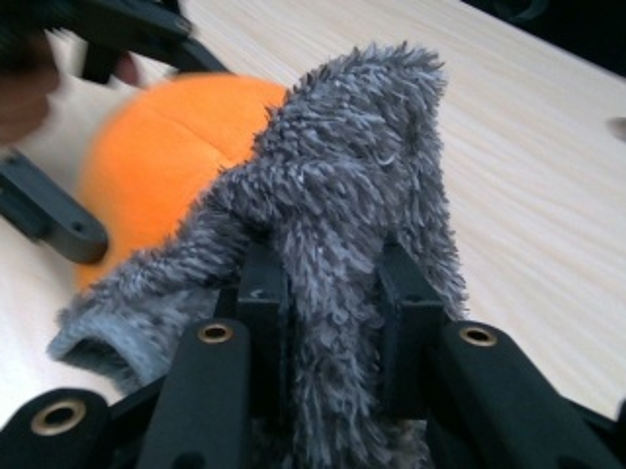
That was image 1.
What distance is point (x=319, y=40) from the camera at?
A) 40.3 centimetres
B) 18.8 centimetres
A) 40.3 centimetres
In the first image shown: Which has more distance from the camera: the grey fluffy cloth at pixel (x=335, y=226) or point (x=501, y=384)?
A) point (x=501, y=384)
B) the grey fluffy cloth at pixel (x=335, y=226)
B) the grey fluffy cloth at pixel (x=335, y=226)
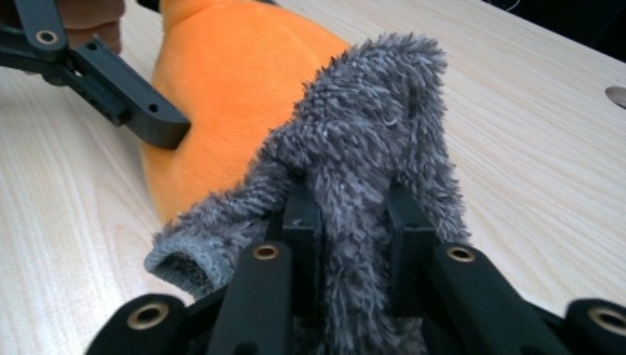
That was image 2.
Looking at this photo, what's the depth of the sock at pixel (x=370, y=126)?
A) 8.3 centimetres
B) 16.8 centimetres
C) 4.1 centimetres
A) 8.3 centimetres
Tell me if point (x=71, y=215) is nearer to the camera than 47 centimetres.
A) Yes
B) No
A) Yes
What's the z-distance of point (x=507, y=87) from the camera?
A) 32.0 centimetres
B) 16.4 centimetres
A) 32.0 centimetres
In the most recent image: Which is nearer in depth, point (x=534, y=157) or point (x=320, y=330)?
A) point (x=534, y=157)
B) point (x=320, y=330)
B) point (x=320, y=330)
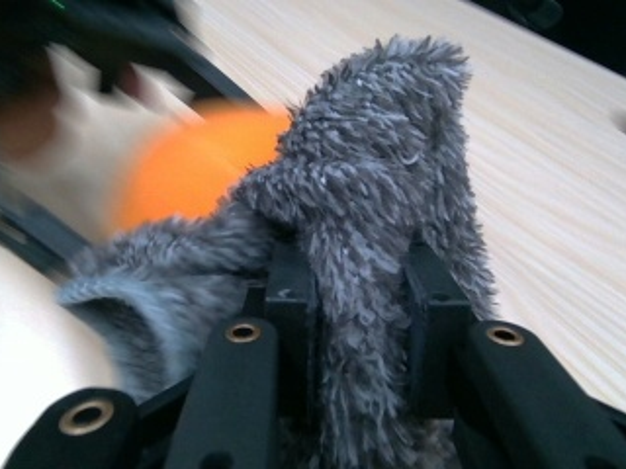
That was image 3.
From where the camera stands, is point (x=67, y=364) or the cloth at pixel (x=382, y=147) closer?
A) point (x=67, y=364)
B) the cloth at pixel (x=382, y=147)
B) the cloth at pixel (x=382, y=147)
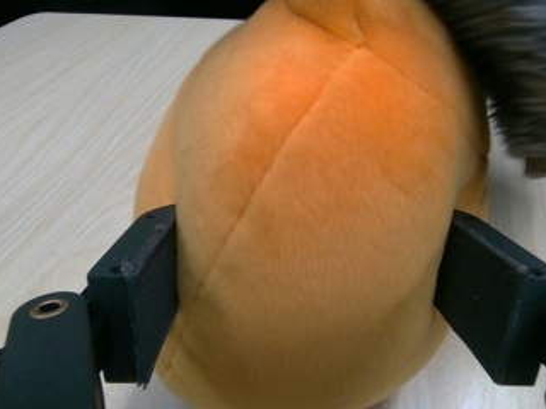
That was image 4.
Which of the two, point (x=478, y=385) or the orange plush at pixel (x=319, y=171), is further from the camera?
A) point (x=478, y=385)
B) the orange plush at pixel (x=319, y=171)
A) point (x=478, y=385)
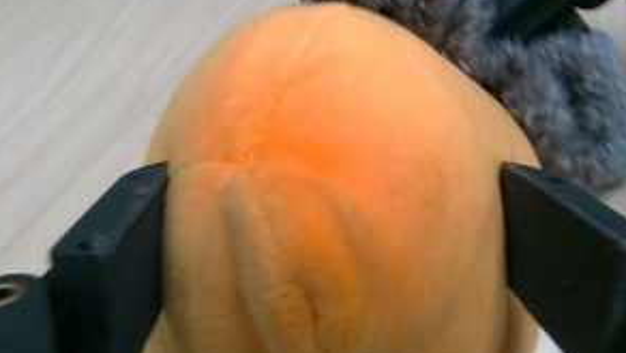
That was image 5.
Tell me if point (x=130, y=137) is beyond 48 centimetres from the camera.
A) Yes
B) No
B) No
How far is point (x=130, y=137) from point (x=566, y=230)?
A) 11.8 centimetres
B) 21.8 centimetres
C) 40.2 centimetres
B) 21.8 centimetres
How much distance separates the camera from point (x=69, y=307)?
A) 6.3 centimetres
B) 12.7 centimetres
A) 6.3 centimetres
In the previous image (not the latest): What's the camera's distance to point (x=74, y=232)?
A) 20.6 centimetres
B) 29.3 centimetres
A) 20.6 centimetres
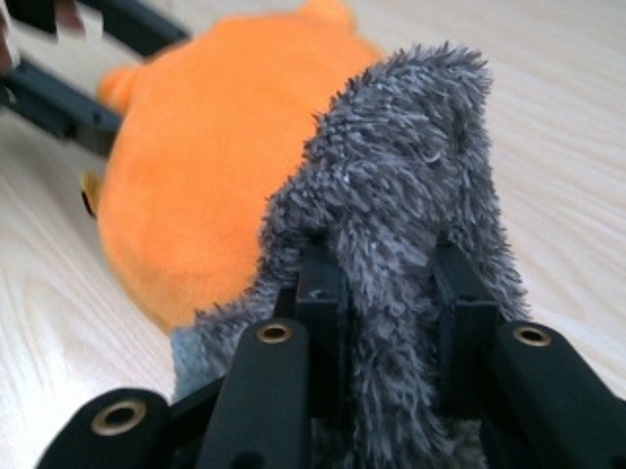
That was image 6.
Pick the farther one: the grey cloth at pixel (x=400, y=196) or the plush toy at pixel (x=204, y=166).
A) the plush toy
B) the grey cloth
A) the plush toy
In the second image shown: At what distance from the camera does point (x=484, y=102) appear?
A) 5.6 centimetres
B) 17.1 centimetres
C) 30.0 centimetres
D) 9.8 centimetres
C) 30.0 centimetres
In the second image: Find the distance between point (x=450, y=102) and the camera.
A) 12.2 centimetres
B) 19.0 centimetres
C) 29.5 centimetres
C) 29.5 centimetres
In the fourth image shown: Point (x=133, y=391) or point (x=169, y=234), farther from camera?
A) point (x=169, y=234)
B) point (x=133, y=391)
B) point (x=133, y=391)
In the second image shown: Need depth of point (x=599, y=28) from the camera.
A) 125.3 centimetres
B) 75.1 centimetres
A) 125.3 centimetres
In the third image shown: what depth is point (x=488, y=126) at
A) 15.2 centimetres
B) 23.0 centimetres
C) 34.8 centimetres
C) 34.8 centimetres
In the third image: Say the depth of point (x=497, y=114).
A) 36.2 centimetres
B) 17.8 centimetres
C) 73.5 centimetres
A) 36.2 centimetres
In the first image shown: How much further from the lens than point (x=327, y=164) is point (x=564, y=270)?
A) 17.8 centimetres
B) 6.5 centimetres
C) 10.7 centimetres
A) 17.8 centimetres
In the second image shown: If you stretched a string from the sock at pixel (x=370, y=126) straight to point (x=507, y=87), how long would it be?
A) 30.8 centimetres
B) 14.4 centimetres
A) 30.8 centimetres
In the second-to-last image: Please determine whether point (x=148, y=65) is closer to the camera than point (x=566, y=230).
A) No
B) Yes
A) No
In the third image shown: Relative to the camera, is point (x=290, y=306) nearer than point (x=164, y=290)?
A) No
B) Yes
B) Yes
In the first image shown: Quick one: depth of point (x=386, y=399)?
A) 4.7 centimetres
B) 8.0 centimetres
B) 8.0 centimetres
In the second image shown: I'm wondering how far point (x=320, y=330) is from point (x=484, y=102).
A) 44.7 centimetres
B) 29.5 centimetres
B) 29.5 centimetres
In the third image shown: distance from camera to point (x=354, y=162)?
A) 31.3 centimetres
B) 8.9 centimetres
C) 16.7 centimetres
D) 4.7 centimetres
B) 8.9 centimetres
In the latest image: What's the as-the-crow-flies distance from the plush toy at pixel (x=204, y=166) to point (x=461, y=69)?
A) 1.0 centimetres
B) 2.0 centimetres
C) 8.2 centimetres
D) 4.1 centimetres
C) 8.2 centimetres
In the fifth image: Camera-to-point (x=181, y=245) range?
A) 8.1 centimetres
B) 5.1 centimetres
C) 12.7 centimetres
A) 8.1 centimetres
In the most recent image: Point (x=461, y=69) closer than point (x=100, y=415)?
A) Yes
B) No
B) No
